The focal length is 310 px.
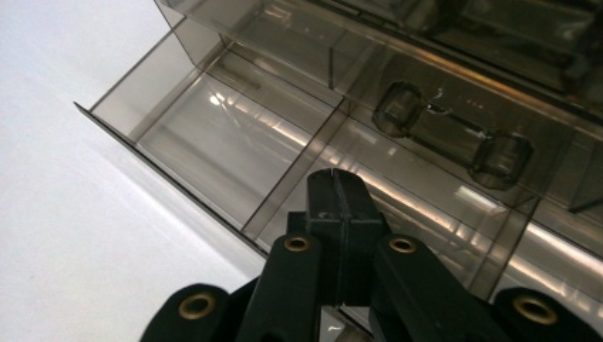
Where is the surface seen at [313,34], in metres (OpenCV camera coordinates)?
(0.003, -0.036, 0.082)

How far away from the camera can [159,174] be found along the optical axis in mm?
135

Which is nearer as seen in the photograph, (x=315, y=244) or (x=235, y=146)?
(x=315, y=244)

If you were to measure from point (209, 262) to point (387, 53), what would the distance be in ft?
0.315

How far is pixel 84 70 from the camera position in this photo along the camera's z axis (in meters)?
0.162

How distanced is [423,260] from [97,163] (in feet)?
0.471

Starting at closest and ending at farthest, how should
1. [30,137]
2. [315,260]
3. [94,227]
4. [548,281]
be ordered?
[315,260] → [548,281] → [94,227] → [30,137]

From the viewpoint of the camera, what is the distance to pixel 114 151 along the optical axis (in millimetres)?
142

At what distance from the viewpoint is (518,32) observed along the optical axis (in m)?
0.042

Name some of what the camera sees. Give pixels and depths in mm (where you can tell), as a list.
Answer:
- pulled-out drawer (212, 134): 140 mm
- clear handle (452, 140)

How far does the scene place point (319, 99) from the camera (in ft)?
0.459

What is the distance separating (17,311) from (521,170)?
0.176 m

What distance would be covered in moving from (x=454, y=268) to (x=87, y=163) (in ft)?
0.528

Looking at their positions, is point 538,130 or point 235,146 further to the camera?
point 235,146

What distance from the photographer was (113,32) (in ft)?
0.558

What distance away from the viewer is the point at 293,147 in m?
0.133

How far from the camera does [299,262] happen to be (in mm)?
61

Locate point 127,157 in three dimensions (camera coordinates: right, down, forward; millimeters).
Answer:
(-79, -6, 140)
